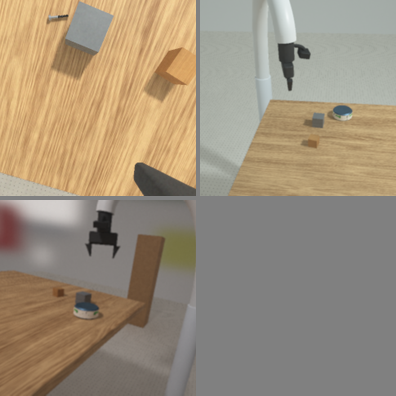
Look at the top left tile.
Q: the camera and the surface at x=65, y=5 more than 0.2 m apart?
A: yes
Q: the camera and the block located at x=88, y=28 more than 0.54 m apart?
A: no
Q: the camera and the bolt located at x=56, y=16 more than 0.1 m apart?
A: yes
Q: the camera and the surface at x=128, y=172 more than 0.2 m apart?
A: yes
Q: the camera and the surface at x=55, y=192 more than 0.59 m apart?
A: yes
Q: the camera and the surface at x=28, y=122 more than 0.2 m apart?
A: yes
